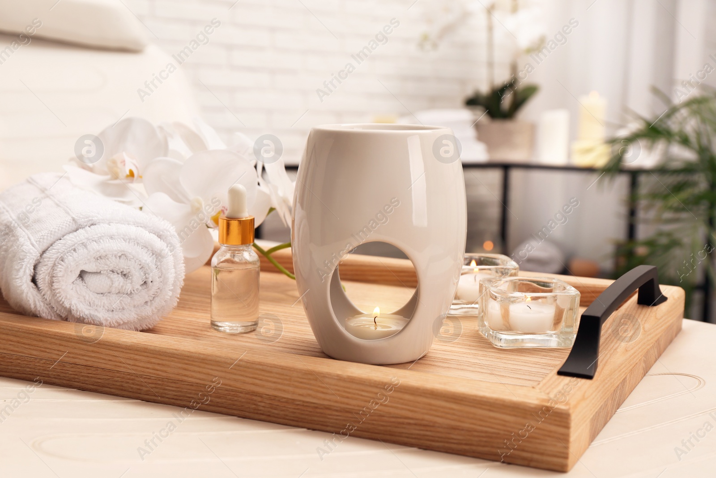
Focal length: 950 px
Operator: How far away from the viewer does the white orchid flower at pixel 200,196 sit, in metres?
Robot: 0.671
Operator: From the viewpoint of this shot, is the white tealight candle at pixel 375,325 under 0.25 meters away? Reply YES or NO.
Robot: NO
Operator: Depth reading at the glass oil bottle at pixel 236,269, in metres?
Robot: 0.615
Operator: How far is it from the white ceramic aroma lamp at pixel 379,210 over to the glass oil bottle at pixel 236,269, in metres?
Robot: 0.131
Operator: Give me the range from the camera to the glass votive candle holder at pixel 528,312. I need it in metres.
Robot: 0.584
Operator: Which one is more in the foreground, the white ceramic aroma lamp at pixel 379,210 or point 272,193?
Robot: white ceramic aroma lamp at pixel 379,210
Operator: How far away from the viewer does point 135,341 sit, in metres?
Robot: 0.560
Operator: Camera-to-point 286,392 range, in metres?
Robot: 0.528
